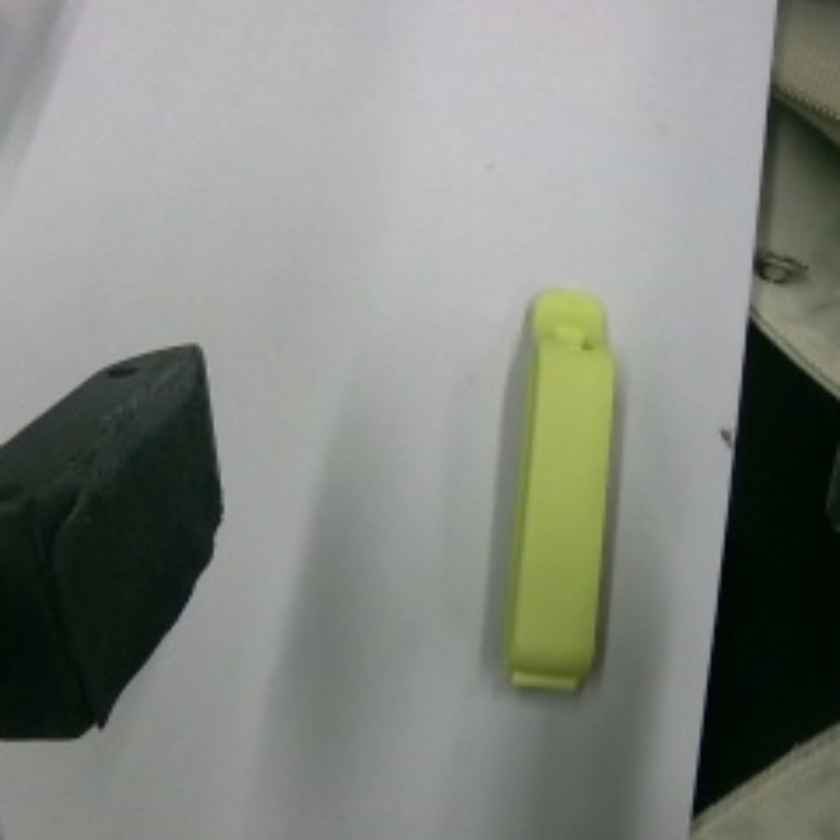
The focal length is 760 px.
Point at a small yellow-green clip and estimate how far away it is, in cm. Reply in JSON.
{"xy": [561, 502], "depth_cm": 12.4}
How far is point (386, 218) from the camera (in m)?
0.141
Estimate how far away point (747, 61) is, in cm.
16.0
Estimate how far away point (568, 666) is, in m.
0.121
